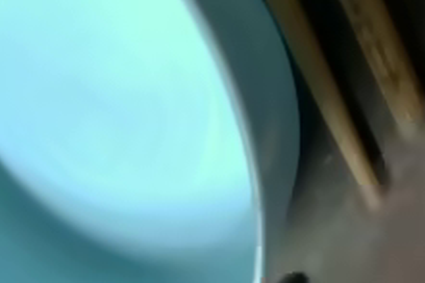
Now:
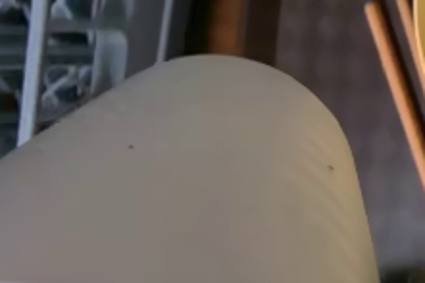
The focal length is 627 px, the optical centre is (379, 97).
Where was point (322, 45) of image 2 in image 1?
out of view
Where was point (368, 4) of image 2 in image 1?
out of view
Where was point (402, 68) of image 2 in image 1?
out of view
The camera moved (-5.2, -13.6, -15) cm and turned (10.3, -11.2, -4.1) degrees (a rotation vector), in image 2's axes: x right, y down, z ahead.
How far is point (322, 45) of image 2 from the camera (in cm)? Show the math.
Same point in image 1: out of view, so can't triangulate
Depth by eye: about 30.6 cm
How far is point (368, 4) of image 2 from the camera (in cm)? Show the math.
Same point in image 1: out of view, so can't triangulate
Depth by eye: about 29.0 cm
